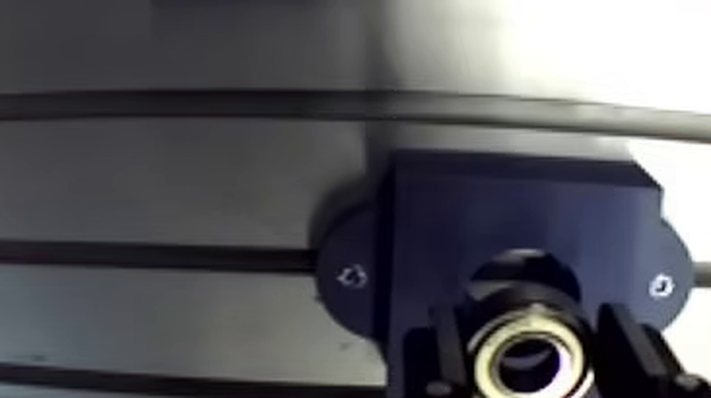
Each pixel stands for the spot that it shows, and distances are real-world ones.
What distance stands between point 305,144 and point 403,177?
0.036 meters

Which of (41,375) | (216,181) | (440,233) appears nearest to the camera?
(440,233)

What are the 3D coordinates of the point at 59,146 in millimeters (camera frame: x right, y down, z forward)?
(-93, -18, 221)

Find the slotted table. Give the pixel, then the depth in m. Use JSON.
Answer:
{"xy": [67, 181], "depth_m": 0.225}

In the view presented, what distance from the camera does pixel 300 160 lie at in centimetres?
22.0

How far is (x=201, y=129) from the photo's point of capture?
0.715 ft

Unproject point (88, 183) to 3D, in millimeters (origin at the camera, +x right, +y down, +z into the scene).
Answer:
(-84, -6, 225)

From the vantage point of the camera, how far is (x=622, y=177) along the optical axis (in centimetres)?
20.1

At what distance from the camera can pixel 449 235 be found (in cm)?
20.1

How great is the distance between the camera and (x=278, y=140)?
21.9 centimetres

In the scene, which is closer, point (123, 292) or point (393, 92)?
point (393, 92)

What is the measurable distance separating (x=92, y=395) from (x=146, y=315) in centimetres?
4.4

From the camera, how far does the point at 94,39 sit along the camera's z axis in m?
0.210

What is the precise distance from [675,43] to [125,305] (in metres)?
0.193

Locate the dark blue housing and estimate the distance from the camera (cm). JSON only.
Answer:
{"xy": [436, 230], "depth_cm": 20.0}

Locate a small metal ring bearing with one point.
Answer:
(537, 364)

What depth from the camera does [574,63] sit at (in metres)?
0.206

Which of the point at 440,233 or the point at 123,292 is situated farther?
the point at 123,292

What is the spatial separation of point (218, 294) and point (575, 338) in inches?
4.60

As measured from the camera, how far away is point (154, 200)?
22.6 centimetres
